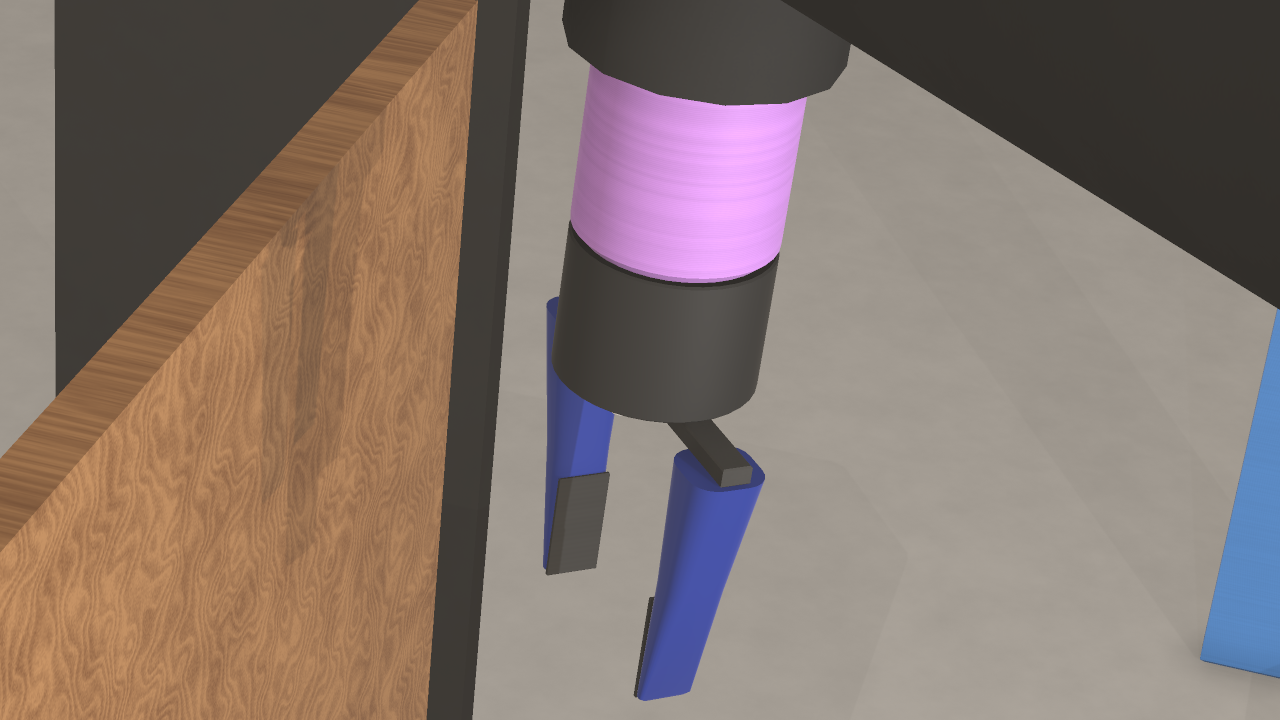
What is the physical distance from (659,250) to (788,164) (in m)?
0.04

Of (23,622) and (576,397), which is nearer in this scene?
(23,622)

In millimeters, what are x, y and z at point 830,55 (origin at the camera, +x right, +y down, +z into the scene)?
(51, -81, 806)

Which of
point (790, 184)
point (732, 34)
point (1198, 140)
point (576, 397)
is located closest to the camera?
point (1198, 140)

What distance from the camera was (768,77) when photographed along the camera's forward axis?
2.607 ft

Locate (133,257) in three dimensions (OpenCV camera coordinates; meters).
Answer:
(-0.375, -0.076, 2.243)

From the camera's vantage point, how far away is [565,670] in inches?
101.87

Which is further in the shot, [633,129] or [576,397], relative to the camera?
[576,397]

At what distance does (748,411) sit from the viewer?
3.00 meters

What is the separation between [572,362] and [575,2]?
108 mm

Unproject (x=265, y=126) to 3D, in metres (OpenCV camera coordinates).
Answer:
(-0.267, -0.166, 2.162)

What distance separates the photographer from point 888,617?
2.70 metres

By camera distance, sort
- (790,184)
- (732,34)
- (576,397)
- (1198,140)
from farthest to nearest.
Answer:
(576,397) > (790,184) > (732,34) > (1198,140)

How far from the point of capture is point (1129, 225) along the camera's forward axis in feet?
11.31

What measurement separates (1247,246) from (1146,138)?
0.03m

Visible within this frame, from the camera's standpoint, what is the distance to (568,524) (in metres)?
0.94

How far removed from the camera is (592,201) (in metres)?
0.83

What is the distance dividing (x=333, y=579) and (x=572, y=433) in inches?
8.38

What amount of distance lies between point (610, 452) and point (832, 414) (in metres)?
0.24

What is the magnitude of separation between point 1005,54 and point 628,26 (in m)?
0.31

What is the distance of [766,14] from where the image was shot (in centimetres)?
78.5

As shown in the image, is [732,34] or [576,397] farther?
[576,397]

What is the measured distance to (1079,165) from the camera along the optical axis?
48.2 cm
